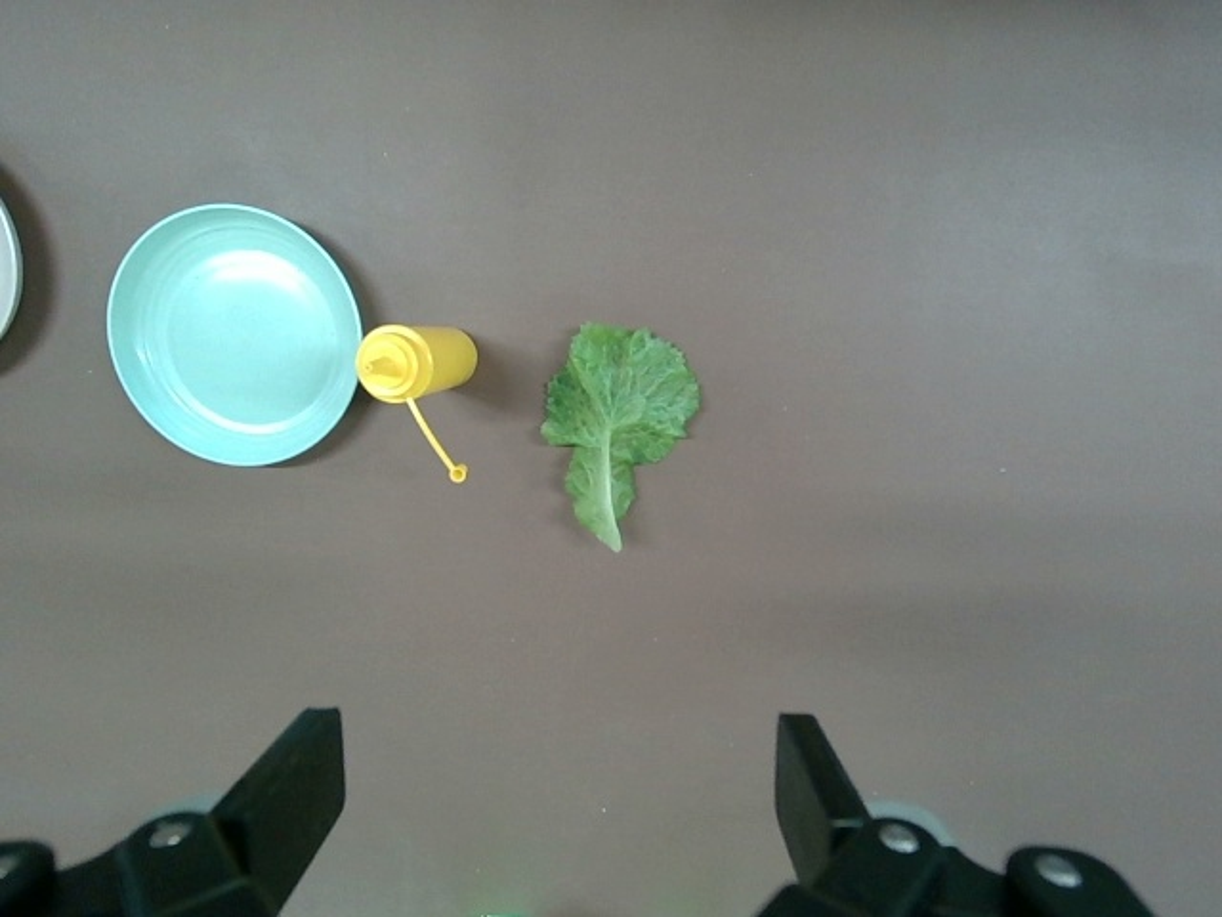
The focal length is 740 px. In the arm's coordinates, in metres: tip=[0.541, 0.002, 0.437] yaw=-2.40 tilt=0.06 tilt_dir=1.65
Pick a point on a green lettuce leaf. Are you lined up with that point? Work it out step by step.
Green lettuce leaf: at (625, 392)
Spot straight below the gripper: (615, 452)
Gap right in the image ≈ 0.009 m
Gap up in the image ≈ 0.046 m
Image right, in the arm's axes = (cos(yaw), sin(yaw)) = (cos(-2.40), sin(-2.40)) = (-0.737, -0.675)
Image up, in the arm's axes = (-sin(yaw), cos(yaw)) = (0.675, -0.737)
Move = gap right × image right + gap up × image up = 0.009 × (-0.737, -0.675) + 0.046 × (0.675, -0.737) = (0.024, -0.040) m
Target = tip + move = (0.541, 0.002) + (0.024, -0.040) = (0.565, -0.038) m
Distance to move = √(0.024² + (-0.040)²) = 0.047 m
Lined up (within 0.02 m)? 0.047 ≥ 0.02, so no
